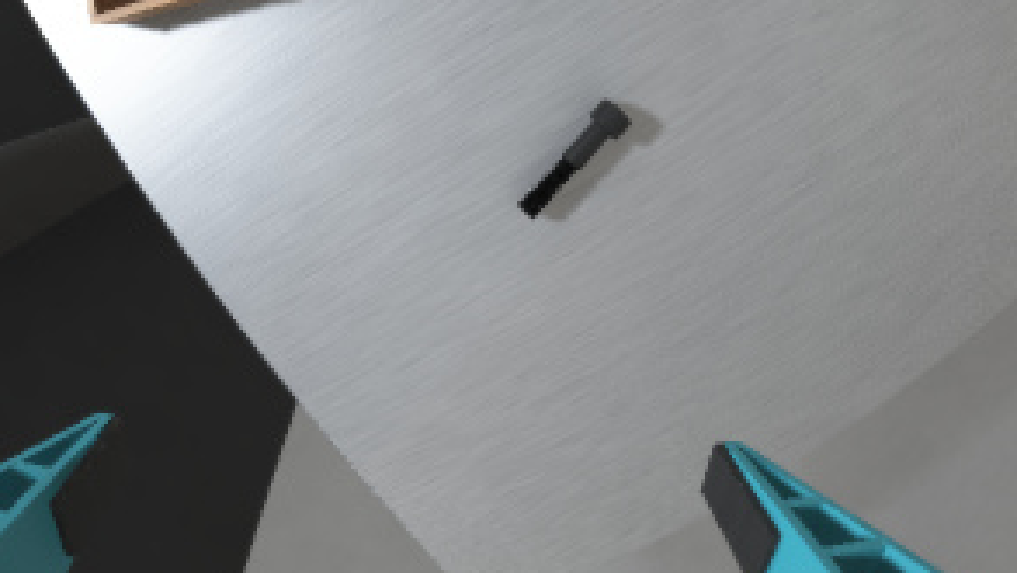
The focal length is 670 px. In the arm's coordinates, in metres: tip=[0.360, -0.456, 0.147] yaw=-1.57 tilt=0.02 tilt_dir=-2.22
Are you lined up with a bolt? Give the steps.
Bolt: at (577, 154)
Spot straight below the gripper: (423, 175)
Gap right in the picture ≈ 0.071 m
Gap up in the picture ≈ 0.017 m
Picture right, in the arm's axes = (cos(yaw), sin(yaw)) = (cos(-1.57), sin(-1.57)) = (0.001, -1.000)
Picture up, in the arm's axes = (-sin(yaw), cos(yaw)) = (1.000, 0.001)
Move = gap right · picture right + gap up · picture up = 0.071 · (0.001, -1.000) + 0.017 · (1.000, 0.001) = (0.017, -0.071) m
Target = tip + move = (0.360, -0.456) + (0.017, -0.071) = (0.377, -0.527) m
Length of the move = √(0.017² + (-0.071)²) = 0.073 m
Lined up (within 0.02 m)? 0.073 ≥ 0.02, so no
